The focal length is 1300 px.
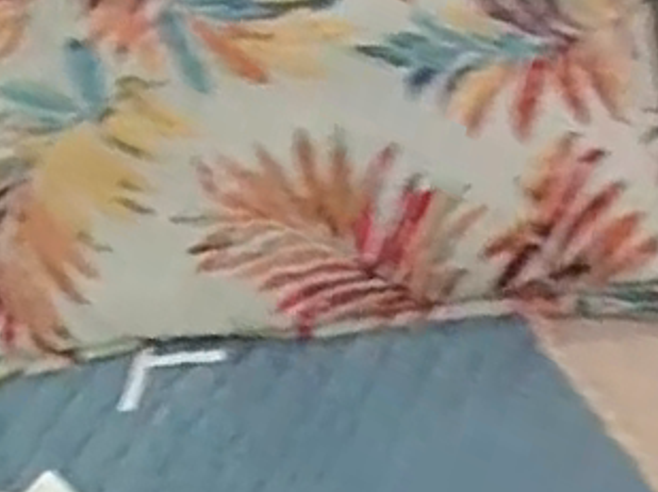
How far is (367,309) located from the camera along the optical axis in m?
1.251

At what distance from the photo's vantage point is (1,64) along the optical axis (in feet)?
4.551

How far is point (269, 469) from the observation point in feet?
3.790

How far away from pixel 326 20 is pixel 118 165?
0.243m

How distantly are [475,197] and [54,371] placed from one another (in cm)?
44.9

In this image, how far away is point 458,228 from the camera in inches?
47.27

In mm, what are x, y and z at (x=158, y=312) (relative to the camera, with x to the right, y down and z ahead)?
(-165, 64, 1272)

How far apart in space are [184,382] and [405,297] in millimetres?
223

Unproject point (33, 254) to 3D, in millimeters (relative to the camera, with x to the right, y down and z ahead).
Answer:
(-285, 8, 1271)

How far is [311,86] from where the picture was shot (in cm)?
124.6

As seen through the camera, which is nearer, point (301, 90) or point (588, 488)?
point (588, 488)

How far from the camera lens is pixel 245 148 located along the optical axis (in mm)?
1249

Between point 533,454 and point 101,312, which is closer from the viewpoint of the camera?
point 533,454

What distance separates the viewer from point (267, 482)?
114.6cm

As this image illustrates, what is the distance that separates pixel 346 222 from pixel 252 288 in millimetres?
113

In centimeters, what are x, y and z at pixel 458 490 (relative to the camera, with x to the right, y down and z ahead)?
(11.2, 21.1, 112.0)

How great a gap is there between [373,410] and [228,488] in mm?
154

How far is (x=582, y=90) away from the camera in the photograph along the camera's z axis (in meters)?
1.187

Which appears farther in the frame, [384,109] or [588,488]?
[384,109]

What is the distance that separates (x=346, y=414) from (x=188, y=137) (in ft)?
0.999

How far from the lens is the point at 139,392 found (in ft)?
4.004
